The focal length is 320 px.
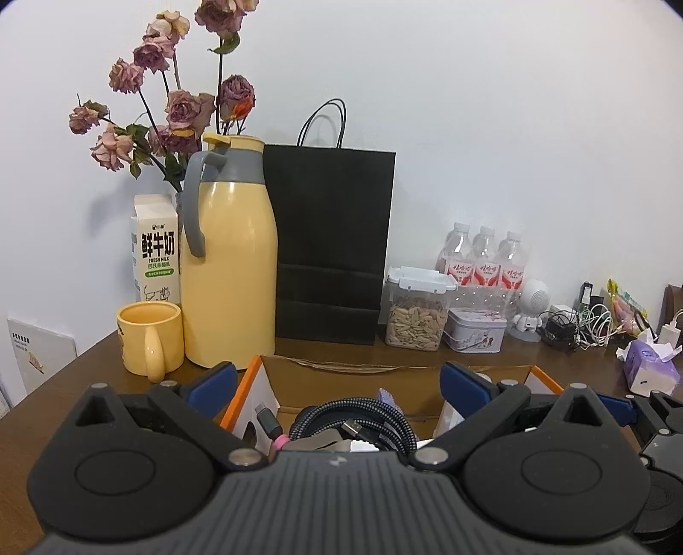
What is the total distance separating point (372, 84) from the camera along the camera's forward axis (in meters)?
0.541

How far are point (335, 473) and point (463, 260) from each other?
1.968ft

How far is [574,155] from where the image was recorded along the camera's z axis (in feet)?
1.856

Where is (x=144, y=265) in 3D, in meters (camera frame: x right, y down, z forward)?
(-0.307, -0.032, 0.433)

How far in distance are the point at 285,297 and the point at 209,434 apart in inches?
18.31

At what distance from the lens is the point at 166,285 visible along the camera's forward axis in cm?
46.8

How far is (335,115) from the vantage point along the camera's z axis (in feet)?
1.823

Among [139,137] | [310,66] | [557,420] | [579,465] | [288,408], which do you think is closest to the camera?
[579,465]

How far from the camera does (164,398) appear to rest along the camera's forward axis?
0.262 ft

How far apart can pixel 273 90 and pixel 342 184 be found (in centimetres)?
27.2

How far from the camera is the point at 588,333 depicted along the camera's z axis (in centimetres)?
58.2

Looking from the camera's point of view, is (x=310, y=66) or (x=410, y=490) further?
(x=310, y=66)

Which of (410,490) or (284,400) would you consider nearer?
(410,490)

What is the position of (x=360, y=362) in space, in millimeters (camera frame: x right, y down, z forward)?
(32, 117, 476)

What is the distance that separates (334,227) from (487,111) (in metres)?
0.427

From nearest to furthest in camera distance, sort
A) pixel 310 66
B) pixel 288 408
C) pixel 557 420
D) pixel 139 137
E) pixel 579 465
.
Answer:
pixel 579 465, pixel 557 420, pixel 288 408, pixel 139 137, pixel 310 66

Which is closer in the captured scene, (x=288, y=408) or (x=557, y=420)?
(x=557, y=420)

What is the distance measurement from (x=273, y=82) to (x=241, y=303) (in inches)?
17.84

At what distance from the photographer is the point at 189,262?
1.208 feet

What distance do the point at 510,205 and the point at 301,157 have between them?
1.465 ft

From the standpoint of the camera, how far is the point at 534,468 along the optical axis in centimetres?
4.8

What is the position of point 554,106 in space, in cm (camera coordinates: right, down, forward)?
(51.0, -42.6, 53.8)

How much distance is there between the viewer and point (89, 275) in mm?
621
